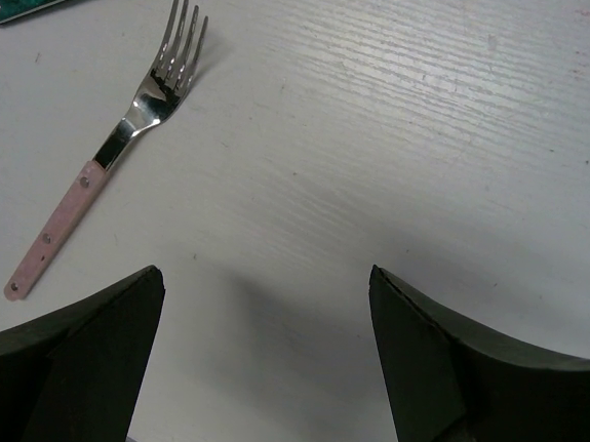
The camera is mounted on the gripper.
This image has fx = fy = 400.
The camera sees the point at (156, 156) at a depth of 215 mm.
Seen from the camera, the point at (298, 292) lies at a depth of 206 mm.
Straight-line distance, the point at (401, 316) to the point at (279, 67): 133 mm.
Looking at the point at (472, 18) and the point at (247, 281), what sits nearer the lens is the point at (472, 18).
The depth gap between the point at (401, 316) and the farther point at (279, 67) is 81 mm.
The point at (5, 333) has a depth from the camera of 83 mm.
